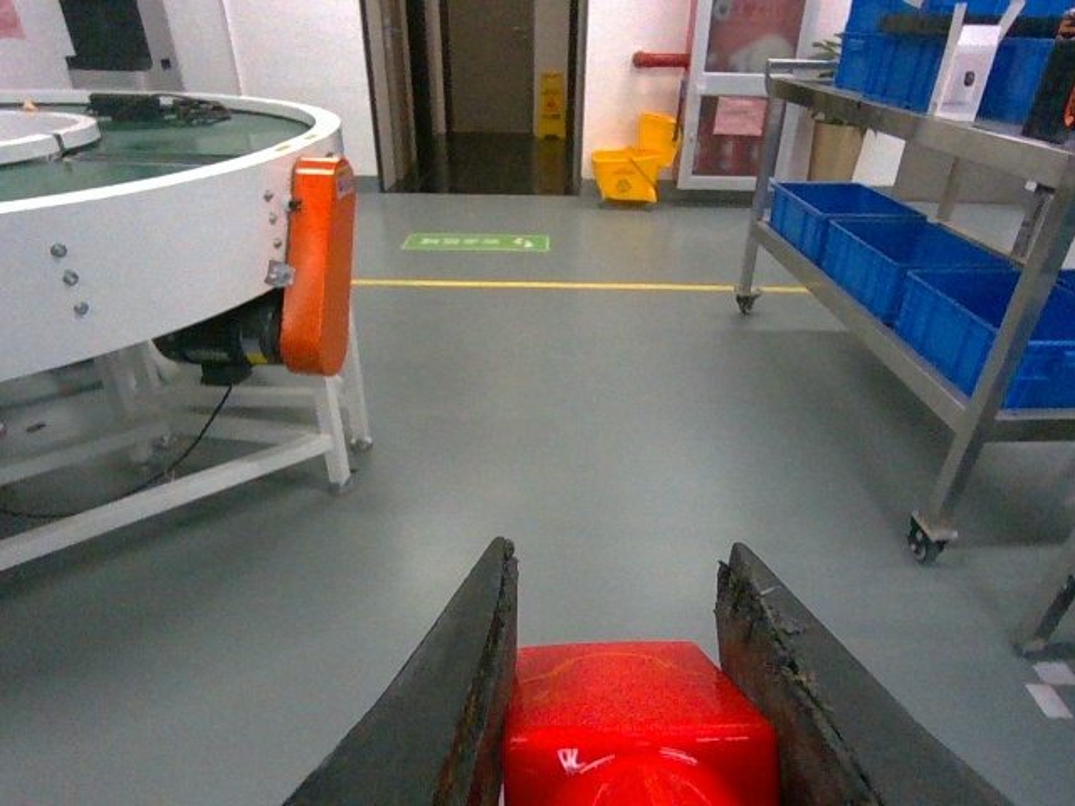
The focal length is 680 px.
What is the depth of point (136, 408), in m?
1.764
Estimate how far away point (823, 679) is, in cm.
7.0
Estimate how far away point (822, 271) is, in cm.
211.8
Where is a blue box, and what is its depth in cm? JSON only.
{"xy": [949, 319], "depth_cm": 151.7}
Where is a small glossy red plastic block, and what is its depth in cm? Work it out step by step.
Position in the image: (640, 722)
Edges: (506, 723), (766, 723)
Size in the image = 766 - 506 = 260 px
Physical size ≈ 3.1 cm
Distance = focal length × physical size / size in the image = 680 × 3.1 / 260 = 8.1 cm
